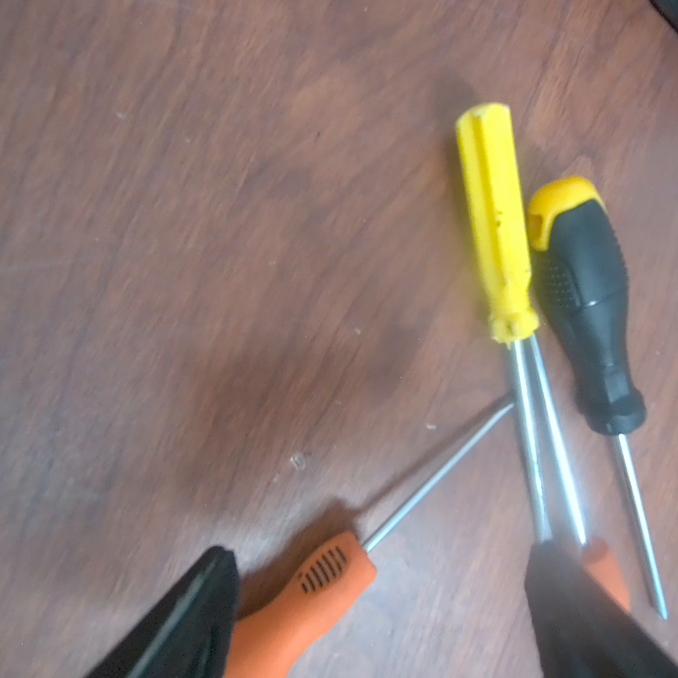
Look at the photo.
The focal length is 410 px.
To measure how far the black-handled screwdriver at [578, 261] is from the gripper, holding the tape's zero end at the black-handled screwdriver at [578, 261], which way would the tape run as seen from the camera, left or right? Left
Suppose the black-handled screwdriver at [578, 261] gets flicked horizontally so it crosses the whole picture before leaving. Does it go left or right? Left
